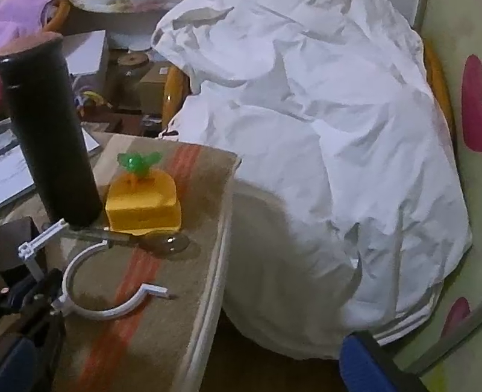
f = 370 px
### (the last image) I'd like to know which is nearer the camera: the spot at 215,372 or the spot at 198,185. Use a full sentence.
Out of the spot at 215,372 and the spot at 198,185, closest to the camera is the spot at 198,185.

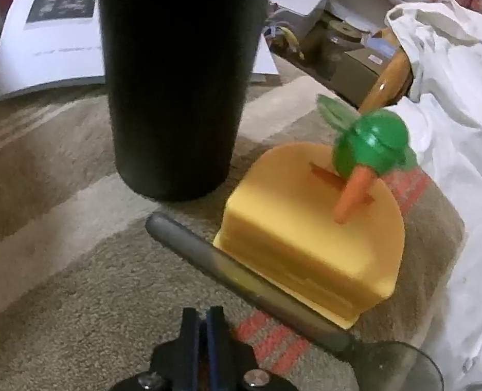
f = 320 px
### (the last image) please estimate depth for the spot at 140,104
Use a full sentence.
Measured from the camera, the spot at 140,104 is 11.6 cm away.

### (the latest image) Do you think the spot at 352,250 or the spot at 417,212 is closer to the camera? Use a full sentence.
Looking at the spot at 352,250 and the spot at 417,212, what sits nearer the lens is the spot at 352,250.

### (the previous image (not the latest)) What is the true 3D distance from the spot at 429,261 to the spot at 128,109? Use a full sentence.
From the spot at 429,261 to the spot at 128,109 it is 85.0 cm.

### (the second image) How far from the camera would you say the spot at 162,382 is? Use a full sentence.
Relative to the camera, the spot at 162,382 sits at a depth of 6.8 cm.

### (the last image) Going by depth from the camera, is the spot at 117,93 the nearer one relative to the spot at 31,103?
Yes.

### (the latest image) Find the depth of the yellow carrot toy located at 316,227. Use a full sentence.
The picture puts the yellow carrot toy located at 316,227 at a depth of 11.4 cm.

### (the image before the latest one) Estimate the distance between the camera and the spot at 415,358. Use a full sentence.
The z-distance from the camera to the spot at 415,358 is 68.1 cm.

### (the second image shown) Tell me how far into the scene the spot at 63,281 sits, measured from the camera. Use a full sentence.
From the lens, the spot at 63,281 is about 12.0 cm away.

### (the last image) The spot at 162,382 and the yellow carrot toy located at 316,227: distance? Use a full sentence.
The distance from the spot at 162,382 to the yellow carrot toy located at 316,227 is 7.5 cm.

